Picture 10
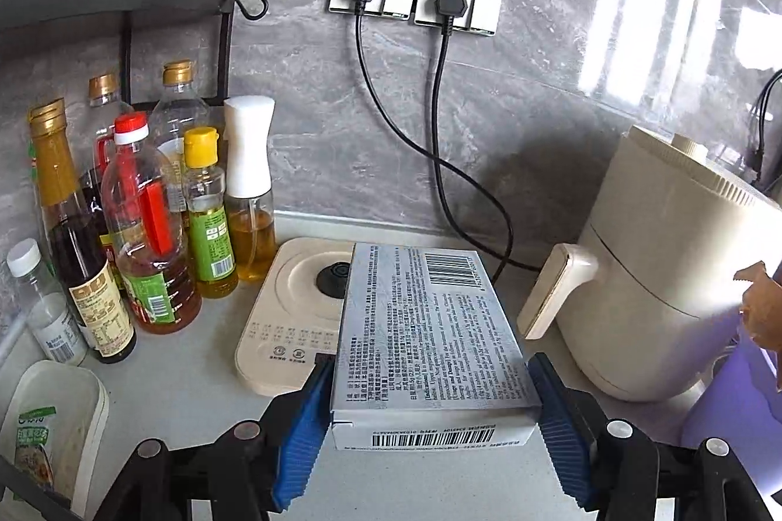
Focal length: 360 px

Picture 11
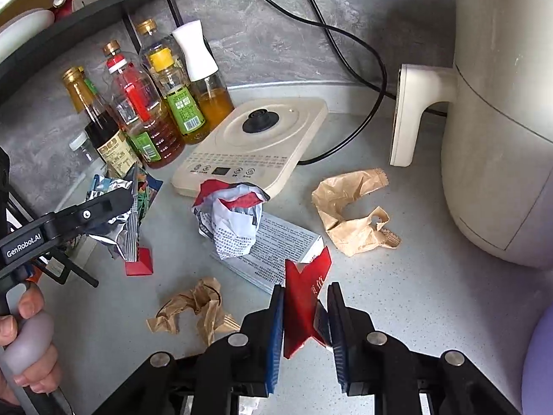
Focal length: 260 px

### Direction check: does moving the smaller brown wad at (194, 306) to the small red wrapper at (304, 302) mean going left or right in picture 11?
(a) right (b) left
(a)

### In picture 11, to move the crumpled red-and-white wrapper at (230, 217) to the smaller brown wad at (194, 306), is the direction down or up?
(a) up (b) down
(b)

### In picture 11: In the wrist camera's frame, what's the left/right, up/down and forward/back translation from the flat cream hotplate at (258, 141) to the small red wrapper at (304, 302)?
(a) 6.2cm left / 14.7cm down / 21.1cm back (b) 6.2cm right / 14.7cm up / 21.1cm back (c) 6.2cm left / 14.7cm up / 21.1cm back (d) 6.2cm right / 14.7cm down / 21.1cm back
(d)

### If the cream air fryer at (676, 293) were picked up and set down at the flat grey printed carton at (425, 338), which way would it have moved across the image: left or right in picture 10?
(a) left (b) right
(a)

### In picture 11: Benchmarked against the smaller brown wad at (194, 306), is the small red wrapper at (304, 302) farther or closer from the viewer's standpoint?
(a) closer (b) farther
(a)

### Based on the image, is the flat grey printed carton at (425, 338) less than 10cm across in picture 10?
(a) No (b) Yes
(b)

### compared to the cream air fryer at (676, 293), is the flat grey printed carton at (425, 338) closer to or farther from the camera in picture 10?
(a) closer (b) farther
(a)

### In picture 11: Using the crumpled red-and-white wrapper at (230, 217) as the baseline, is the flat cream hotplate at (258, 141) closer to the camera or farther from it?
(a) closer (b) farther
(b)

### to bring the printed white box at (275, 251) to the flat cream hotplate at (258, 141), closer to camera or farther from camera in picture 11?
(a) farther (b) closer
(a)

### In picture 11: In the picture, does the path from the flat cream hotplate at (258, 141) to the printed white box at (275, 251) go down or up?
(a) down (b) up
(a)

